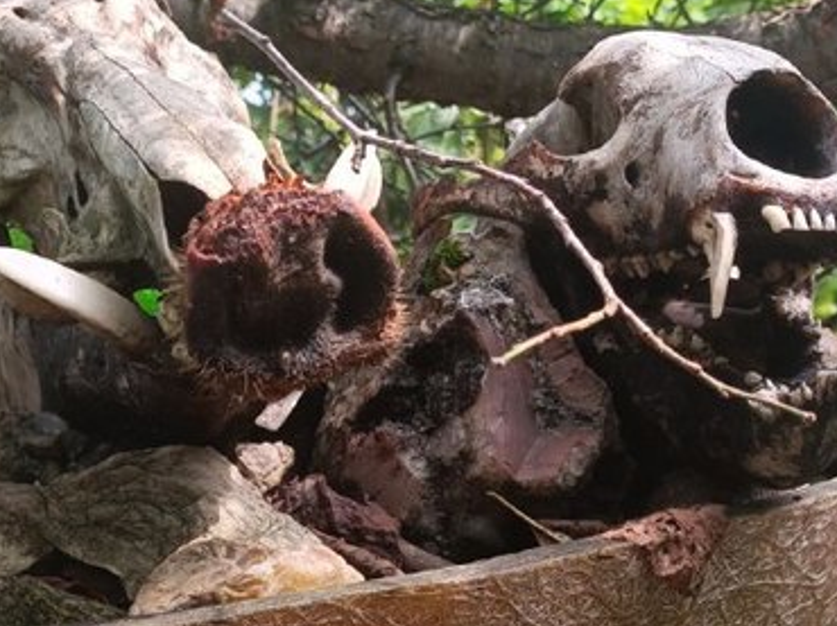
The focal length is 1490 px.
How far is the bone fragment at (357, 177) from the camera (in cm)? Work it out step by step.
Endpoints: (375, 147), (346, 196)
Real size ≈ 2.1 cm
Apparent size = √((375 - 346)² + (196 - 147)²) = 57 px
Depth = focal length · real size / apparent size = 1490 · 2.1 / 57 = 54.9 cm
